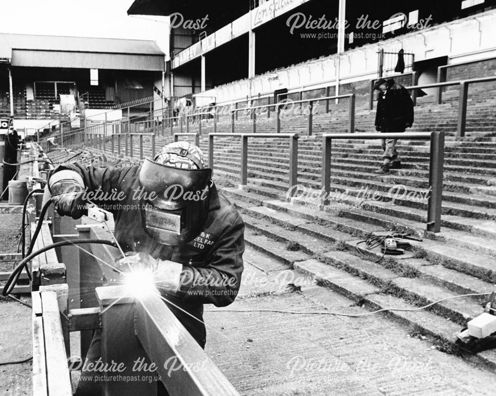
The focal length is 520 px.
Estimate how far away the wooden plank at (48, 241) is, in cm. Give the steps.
Endpoints: (43, 224), (53, 263)
True size ≈ 27.5 cm
Apparent size = √((53 - 43)² + (263 - 224)²) = 40 px
Distance from the camera = focal length × true size / apparent size = 520 × 27.5 / 40 = 357.5 cm
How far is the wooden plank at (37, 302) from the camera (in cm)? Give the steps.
Endpoints: (36, 291), (37, 315)
True size ≈ 9.3 cm
Apparent size = √((37 - 36)² + (315 - 291)²) = 24 px
Distance from the camera = focal length × true size / apparent size = 520 × 9.3 / 24 = 201.5 cm
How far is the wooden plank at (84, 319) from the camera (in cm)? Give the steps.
Endpoints: (68, 318), (100, 318)
True size ≈ 12.4 cm
Apparent size = 100 - 68 = 32 px
Distance from the camera = focal length × true size / apparent size = 520 × 12.4 / 32 = 201.5 cm
